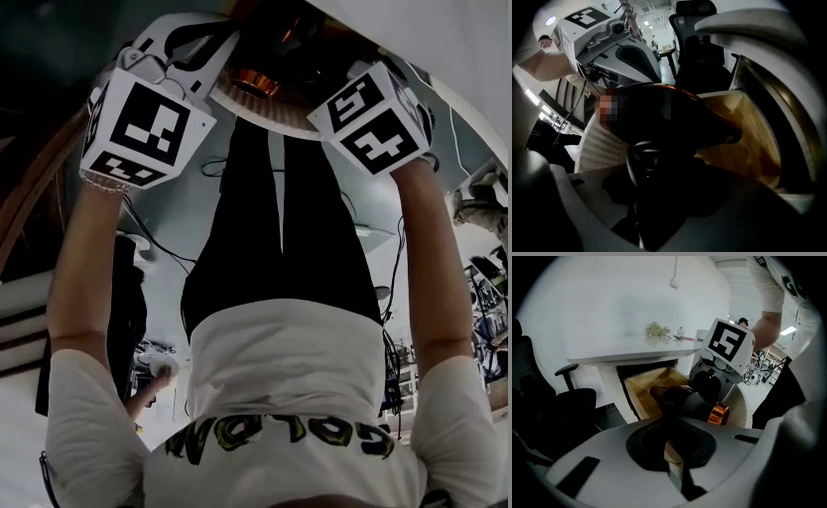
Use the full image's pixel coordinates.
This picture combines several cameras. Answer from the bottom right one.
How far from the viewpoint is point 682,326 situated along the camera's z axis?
0.700 m

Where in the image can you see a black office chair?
[565,401]

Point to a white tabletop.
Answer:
(635,349)

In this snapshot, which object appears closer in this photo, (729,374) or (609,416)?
(729,374)

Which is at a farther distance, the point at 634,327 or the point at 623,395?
the point at 634,327

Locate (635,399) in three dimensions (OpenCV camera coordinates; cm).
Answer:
(-9.3, 5.2, 19.3)

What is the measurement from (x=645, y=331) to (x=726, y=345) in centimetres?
63.7

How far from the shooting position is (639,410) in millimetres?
172

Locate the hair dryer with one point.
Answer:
[684, 401]

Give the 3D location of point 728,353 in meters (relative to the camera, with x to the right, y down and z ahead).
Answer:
(0.097, -0.045, 0.100)

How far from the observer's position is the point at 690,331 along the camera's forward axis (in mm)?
783

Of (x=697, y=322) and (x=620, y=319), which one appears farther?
(x=697, y=322)

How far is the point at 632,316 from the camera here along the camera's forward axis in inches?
16.93

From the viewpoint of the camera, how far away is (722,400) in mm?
138

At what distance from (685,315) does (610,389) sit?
3.125ft

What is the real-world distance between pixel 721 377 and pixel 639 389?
29.0 cm

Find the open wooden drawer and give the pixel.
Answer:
(642, 392)

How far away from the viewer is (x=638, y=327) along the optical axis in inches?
19.75

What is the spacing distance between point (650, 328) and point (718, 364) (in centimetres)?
53.0

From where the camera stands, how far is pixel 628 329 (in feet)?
1.532

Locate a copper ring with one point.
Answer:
(719,412)

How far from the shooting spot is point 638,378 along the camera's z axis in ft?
0.903
